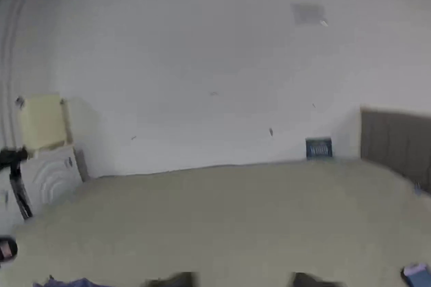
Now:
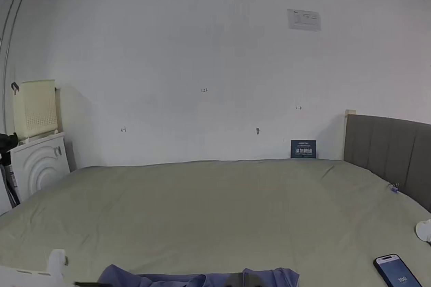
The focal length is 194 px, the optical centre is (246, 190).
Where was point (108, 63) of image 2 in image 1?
[113, 72]
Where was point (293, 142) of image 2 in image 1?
[308, 141]
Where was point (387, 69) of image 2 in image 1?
[398, 61]
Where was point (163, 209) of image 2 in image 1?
[179, 222]
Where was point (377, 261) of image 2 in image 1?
[404, 271]
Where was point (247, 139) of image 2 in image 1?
[261, 141]
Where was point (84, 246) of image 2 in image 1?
[99, 265]
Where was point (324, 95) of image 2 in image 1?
[337, 91]
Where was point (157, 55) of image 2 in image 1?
[162, 60]
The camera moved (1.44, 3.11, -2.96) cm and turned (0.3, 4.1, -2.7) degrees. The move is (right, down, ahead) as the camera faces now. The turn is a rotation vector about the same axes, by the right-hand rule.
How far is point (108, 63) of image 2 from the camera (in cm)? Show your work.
Same point in image 1: (113, 72)
Lens distortion: too large to triangulate
Depth by eye ~ 101.2 cm
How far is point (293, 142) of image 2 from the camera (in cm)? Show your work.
Same point in image 1: (308, 141)
Lens distortion: small
With the camera's turn undone = (308, 141) rotated by (-0.3, -4.1, 2.7) degrees = (295, 146)
Disparity in y = 146 - 142 = 4 px, too small to triangulate
Depth by eye ~ 125.7 cm
